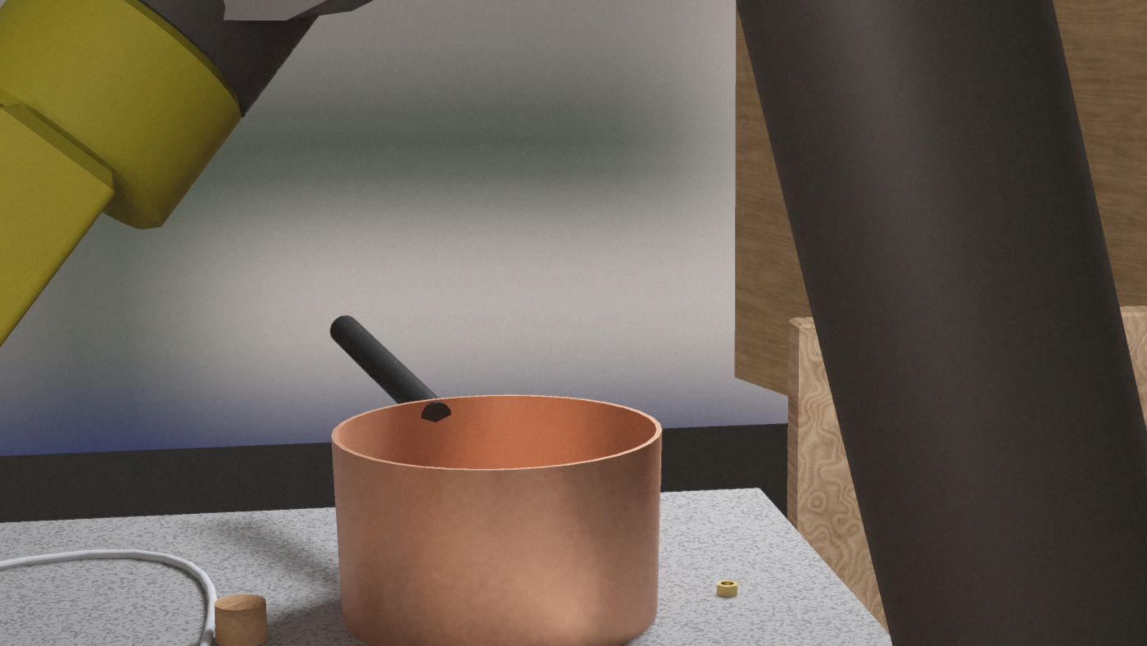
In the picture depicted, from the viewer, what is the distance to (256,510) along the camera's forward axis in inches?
187.49

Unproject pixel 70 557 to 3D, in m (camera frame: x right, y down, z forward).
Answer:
(-0.338, 0.157, 1.359)

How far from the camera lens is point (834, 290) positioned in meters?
0.481

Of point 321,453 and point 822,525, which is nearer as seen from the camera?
point 822,525

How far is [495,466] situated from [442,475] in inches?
7.76

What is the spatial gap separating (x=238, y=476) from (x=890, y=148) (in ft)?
15.504

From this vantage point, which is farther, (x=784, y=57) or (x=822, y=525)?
(x=822, y=525)

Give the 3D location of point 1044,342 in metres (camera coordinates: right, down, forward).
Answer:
(0.109, 0.004, 0.466)

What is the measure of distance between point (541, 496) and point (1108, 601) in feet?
2.213

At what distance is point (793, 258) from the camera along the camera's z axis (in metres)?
5.849

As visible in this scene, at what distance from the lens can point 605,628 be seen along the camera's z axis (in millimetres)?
1172

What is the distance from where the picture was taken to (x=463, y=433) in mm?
1322

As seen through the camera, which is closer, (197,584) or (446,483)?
(446,483)

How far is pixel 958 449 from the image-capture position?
0.472 m

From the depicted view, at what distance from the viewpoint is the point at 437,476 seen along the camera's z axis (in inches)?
44.63

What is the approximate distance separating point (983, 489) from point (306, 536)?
3.248 feet

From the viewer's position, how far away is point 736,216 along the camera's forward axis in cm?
612.9

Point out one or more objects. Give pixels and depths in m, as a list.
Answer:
- nut (727, 588): 1.268 m
